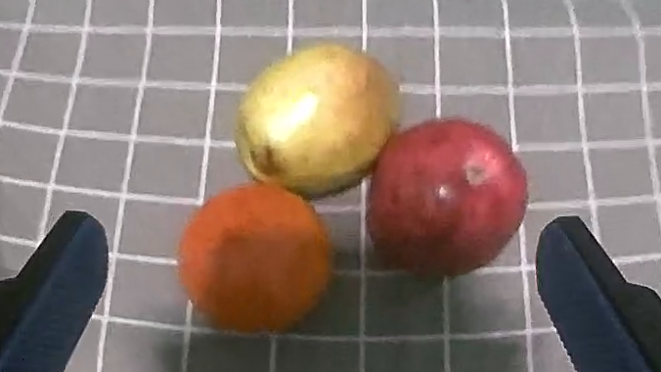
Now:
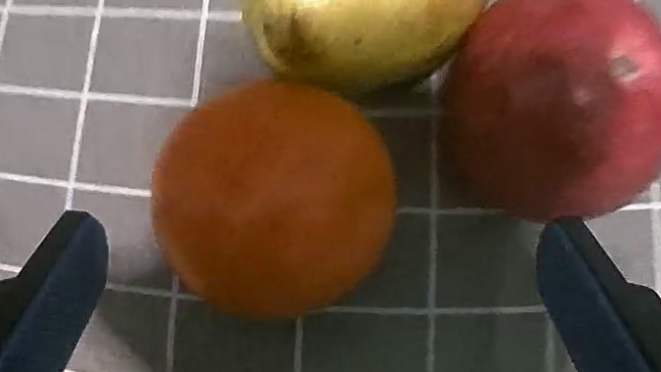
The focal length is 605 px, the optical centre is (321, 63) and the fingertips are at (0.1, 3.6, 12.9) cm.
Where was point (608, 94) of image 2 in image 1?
[461, 192]
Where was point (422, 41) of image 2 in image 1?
[347, 161]
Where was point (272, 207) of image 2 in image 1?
[254, 264]
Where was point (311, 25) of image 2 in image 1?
[279, 152]
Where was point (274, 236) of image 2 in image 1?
[256, 282]
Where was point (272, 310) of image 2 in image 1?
[255, 330]
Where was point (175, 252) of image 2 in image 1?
[195, 290]
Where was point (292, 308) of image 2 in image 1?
[269, 330]
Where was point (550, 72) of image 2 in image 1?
[424, 180]
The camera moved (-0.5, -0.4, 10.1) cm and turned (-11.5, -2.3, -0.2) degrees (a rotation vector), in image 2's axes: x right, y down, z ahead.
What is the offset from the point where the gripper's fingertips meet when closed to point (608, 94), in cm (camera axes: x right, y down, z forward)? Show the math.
Match in image 1: (461, 192)
Lens distortion: too large to triangulate
Depth ≈ 13.6 cm
Right of the camera ≈ 7.0 cm
Down from the camera ≈ 0.8 cm
Offset = (right, down, depth) - fingertips = (7.0, 0.8, 13.6) - (0.1, 3.6, 12.9) = (6.9, -2.8, 0.7) cm
Between the fingers? no
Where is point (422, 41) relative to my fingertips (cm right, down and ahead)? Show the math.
Match in image 1: (347, 161)
Lens distortion: small
With the camera's turn undone = (347, 161) rotated by (11.5, 2.3, 0.2) degrees = (371, 39)
Parallax in x = 371 - 422 = -51 px
Pixels from centre = 371 - 321 = 50 px
Depth = (focal length · move right - pixels from centre · move ahead) / parallax = (605 · (-0.5) - 50 · 10.1) / (-51) = (-302.5 - 505) / (-51) = -807.5 / (-51) = 15.8 cm
Right of the camera = (x - centre x) · depth / focal length = (422 - 321) · 15.8 / 605 = 2.6 cm
Down from the camera = (y - centre y) · depth / focal length = (41 - 63) · 15.8 / 605 = -0.6 cm
Offset = (right, down, depth) - fingertips = (2.6, -0.6, 15.8) - (0.1, 3.6, 12.9) = (2.5, -4.2, 2.9) cm
Between the fingers? no
